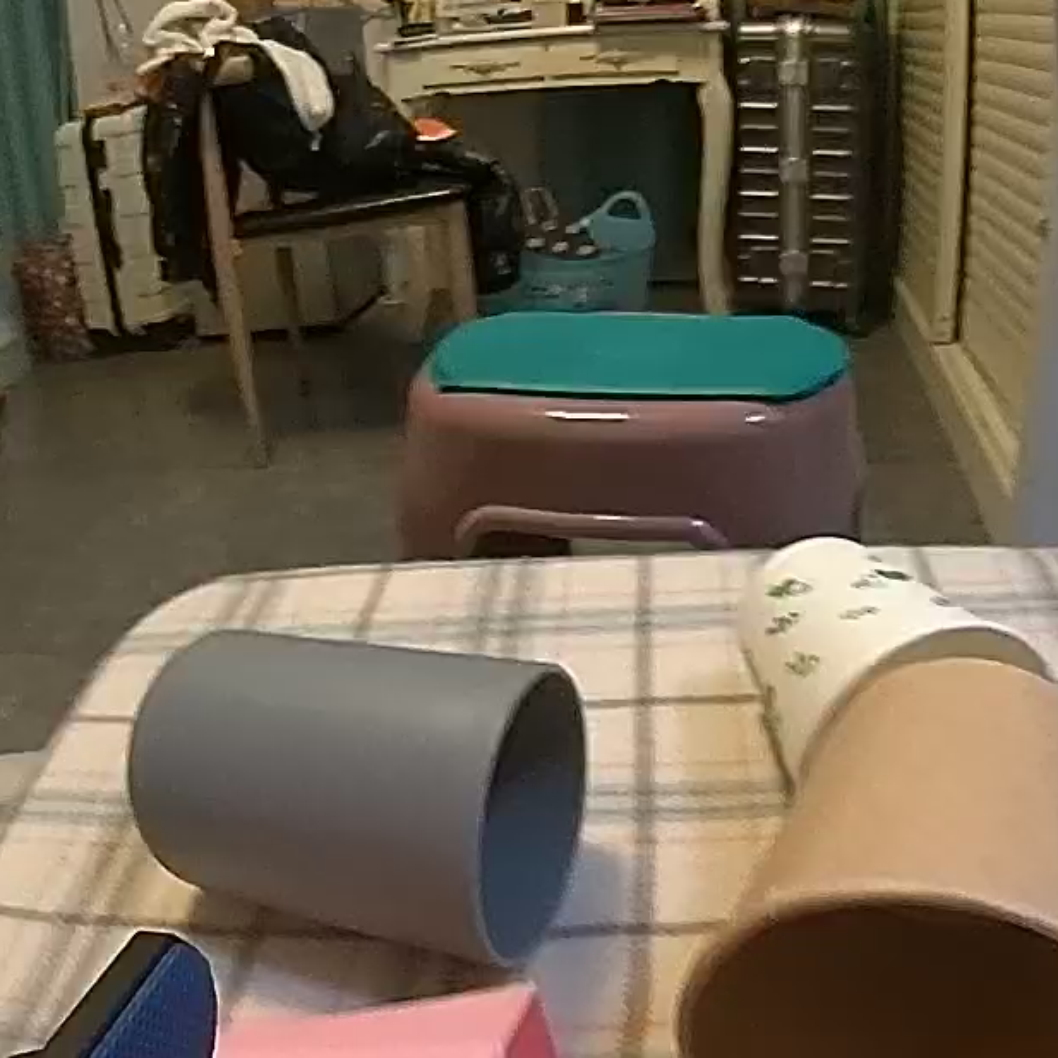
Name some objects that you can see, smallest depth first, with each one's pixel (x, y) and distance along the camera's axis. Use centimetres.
1. gray plastic cup: [422, 798], 21.1 cm
2. white cup: [820, 616], 26.4 cm
3. plastic stool: [527, 431], 68.5 cm
4. wooden chair: [436, 210], 155.5 cm

